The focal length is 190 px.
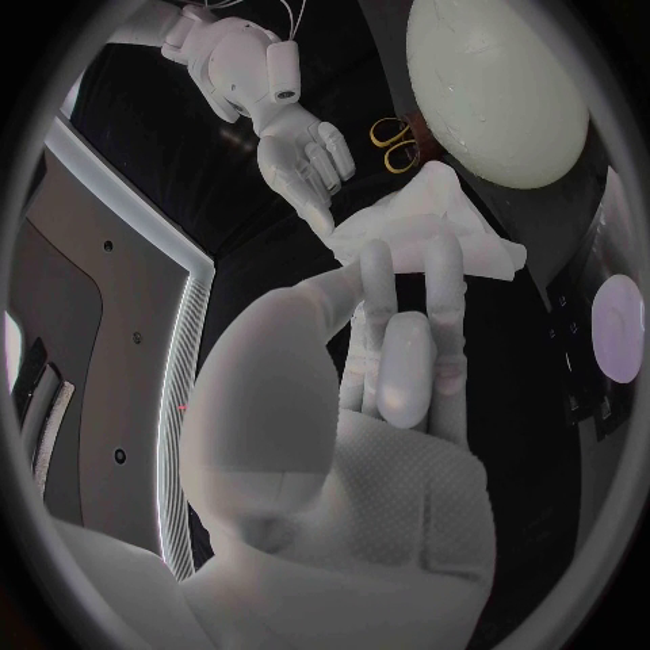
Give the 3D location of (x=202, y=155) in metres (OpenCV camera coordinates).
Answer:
(-0.729, -0.809, 0.760)

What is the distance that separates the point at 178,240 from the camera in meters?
1.07

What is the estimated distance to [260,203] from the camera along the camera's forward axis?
1084mm

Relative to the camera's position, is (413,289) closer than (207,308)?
Yes

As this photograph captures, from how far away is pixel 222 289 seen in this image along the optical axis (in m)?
1.20

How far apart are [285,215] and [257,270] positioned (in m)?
0.32

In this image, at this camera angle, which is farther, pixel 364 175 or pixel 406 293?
pixel 364 175

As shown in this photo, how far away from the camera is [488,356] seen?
405mm

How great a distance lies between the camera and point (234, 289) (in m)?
1.10

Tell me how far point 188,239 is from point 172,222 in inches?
6.79

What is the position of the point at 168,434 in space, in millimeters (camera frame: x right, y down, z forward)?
(-995, 539, 837)

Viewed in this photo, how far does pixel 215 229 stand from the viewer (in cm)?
118.5

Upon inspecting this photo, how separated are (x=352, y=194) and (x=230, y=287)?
0.90 m

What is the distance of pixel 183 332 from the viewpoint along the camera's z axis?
1.08 metres

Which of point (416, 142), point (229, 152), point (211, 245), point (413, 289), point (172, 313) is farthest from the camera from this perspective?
point (211, 245)

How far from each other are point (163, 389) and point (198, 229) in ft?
3.15

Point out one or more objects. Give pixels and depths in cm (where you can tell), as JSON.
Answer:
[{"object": "yellow-handled scissors", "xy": [394, 144], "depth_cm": 25.7}, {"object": "mask", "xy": [427, 232]}, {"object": "balloon", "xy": [493, 81]}]

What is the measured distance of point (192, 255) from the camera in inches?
47.15
